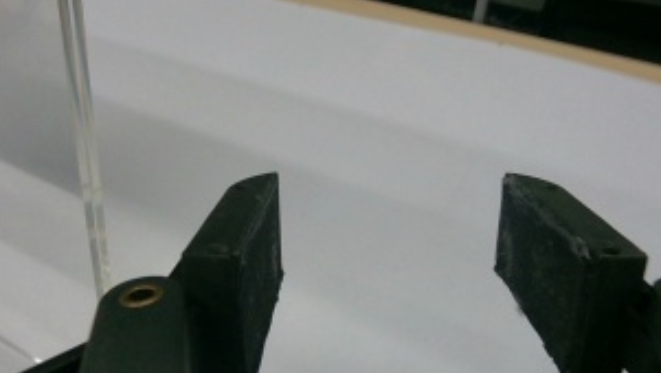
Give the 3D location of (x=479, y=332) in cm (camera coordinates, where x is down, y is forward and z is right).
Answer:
(6.3, 20.5, 6.5)

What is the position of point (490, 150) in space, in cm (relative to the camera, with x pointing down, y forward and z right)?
(-2.3, 30.3, 10.4)

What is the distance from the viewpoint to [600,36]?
98.2 centimetres

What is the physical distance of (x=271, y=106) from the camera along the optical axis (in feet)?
1.11

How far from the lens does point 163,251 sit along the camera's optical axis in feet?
0.78

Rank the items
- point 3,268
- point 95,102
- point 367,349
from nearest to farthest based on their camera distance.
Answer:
point 367,349
point 3,268
point 95,102

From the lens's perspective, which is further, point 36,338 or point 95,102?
point 95,102

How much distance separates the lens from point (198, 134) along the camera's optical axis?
310 millimetres

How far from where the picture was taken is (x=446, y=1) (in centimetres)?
197.2

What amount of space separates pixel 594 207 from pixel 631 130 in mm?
98

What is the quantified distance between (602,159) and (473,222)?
0.374 feet

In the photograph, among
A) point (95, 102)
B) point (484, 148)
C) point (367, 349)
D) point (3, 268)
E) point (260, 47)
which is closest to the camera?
point (367, 349)

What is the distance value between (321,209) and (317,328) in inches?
2.86

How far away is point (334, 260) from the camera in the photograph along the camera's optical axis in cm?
23.4

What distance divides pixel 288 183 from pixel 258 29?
0.701 feet

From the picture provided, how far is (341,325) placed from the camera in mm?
207

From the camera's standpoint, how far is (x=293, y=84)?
0.36 m

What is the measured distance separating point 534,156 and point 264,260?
25.7 cm

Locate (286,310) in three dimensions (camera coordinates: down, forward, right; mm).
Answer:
(55, 212, -19)

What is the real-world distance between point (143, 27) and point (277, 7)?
127 mm

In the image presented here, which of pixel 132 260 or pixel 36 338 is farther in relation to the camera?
pixel 132 260

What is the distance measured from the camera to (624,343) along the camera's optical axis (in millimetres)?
71

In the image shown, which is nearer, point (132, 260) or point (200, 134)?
point (132, 260)
